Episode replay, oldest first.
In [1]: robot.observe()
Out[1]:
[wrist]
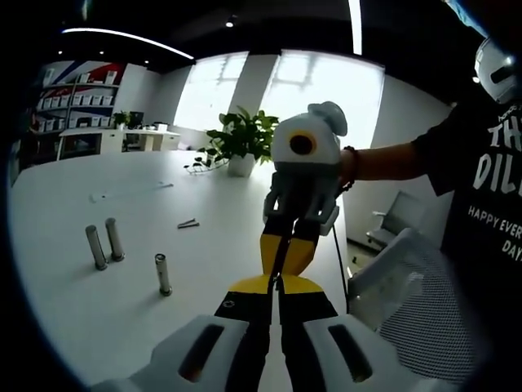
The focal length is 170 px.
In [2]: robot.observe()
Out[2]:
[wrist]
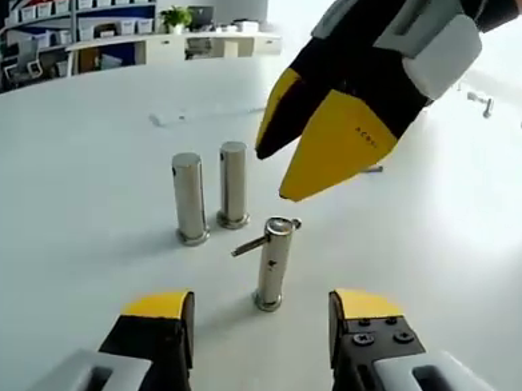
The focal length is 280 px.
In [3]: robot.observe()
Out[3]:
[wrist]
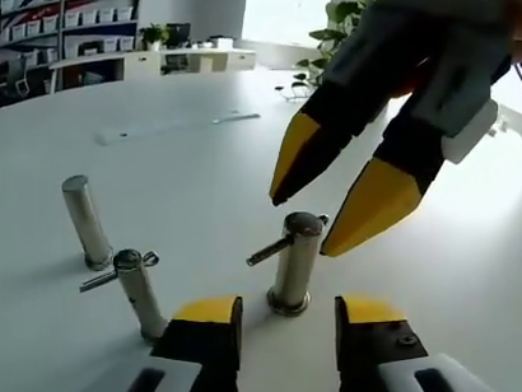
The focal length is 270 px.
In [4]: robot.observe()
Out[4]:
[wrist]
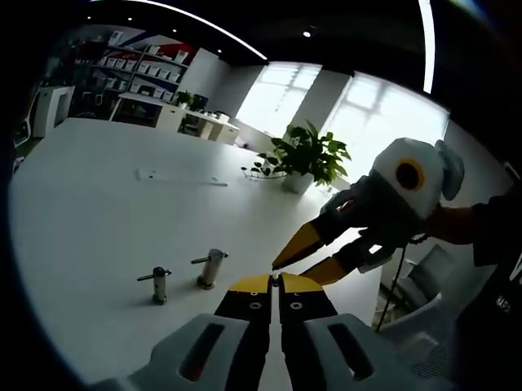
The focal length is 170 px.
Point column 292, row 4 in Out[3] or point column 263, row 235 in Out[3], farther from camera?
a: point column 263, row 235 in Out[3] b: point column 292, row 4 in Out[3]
b
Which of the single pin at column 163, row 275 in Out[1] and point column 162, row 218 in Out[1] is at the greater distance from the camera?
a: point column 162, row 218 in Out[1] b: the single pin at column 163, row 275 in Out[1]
a
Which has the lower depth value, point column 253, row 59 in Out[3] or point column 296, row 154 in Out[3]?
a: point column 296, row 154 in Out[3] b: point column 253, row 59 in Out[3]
a
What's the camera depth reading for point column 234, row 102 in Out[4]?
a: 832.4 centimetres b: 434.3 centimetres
b
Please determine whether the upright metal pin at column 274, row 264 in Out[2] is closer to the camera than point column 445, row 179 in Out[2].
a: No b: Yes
b
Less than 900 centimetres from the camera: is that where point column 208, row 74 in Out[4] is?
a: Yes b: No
a
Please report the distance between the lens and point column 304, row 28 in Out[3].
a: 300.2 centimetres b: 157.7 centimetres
a
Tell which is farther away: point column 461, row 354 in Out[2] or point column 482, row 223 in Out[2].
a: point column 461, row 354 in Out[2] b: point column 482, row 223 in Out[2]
b
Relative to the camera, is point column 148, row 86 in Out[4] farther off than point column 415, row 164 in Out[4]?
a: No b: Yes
b
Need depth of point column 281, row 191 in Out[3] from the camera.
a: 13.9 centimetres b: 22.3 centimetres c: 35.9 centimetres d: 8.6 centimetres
a
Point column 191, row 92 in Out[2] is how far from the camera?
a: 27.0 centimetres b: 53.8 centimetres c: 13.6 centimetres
b
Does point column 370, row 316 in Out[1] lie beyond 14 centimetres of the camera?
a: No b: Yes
b
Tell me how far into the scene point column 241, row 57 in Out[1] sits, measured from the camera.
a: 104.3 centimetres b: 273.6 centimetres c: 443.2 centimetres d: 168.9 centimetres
b
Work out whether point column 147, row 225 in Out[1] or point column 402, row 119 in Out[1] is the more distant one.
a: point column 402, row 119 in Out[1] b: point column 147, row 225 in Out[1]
a
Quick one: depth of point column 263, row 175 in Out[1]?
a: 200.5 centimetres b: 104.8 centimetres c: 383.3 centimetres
b
